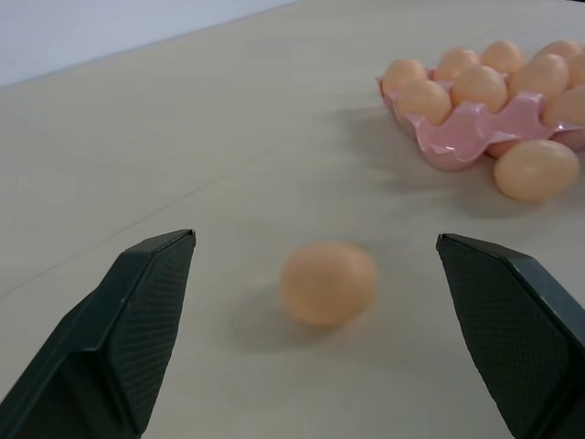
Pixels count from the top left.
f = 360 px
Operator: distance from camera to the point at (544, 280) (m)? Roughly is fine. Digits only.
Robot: 0.07
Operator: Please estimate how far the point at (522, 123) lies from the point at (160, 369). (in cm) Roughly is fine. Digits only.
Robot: 27
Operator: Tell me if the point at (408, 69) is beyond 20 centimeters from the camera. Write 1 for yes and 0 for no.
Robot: 1
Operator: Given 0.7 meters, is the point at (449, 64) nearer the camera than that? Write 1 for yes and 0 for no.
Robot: 1
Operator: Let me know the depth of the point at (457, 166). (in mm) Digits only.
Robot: 252
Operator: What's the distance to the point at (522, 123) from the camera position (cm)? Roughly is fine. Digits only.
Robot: 25
